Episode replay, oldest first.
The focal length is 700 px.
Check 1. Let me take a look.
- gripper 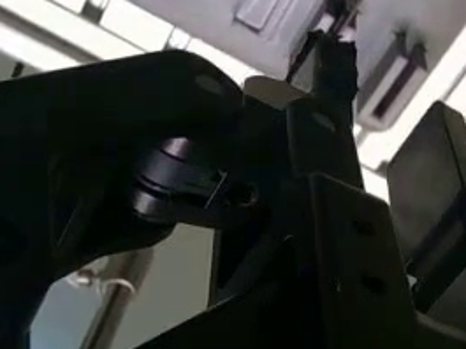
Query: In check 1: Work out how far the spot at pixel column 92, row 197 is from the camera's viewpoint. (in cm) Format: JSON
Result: {"value_cm": 9.5}
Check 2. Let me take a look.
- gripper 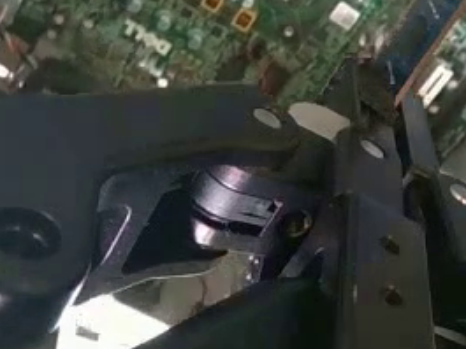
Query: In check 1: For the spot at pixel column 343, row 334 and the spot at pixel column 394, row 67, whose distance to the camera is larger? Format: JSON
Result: {"value": "spot at pixel column 394, row 67"}
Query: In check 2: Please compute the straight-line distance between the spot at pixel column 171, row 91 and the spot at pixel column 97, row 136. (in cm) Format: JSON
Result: {"value_cm": 1.8}
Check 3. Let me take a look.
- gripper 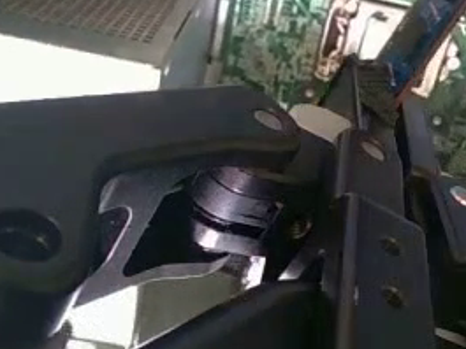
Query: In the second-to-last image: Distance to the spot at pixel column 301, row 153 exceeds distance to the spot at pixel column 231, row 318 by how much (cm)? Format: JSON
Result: {"value_cm": 3.7}
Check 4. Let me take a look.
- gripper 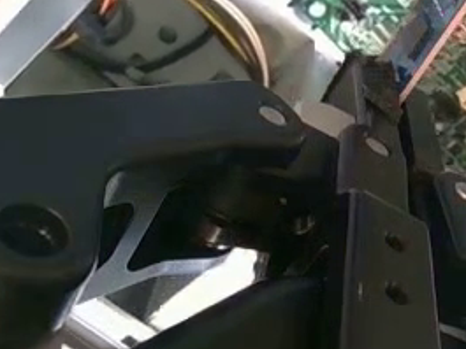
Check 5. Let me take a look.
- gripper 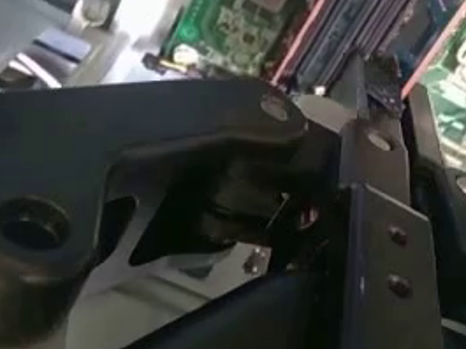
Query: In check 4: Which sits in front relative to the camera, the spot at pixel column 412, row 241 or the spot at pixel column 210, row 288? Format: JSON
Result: {"value": "spot at pixel column 412, row 241"}
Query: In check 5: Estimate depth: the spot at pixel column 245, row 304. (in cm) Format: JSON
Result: {"value_cm": 8.1}
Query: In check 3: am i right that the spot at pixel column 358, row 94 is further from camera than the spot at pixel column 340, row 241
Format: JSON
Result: {"value": true}
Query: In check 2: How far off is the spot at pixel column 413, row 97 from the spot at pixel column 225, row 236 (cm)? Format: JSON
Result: {"value_cm": 6.3}
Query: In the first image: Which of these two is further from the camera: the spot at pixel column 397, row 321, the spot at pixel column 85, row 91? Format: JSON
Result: {"value": "spot at pixel column 85, row 91"}
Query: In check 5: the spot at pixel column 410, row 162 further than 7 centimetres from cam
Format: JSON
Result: {"value": true}
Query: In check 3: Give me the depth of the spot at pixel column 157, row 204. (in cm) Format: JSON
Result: {"value_cm": 9.8}
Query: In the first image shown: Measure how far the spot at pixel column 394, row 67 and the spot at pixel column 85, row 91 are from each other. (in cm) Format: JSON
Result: {"value_cm": 21.4}
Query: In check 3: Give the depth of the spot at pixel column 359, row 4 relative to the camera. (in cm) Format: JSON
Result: {"value_cm": 35.3}
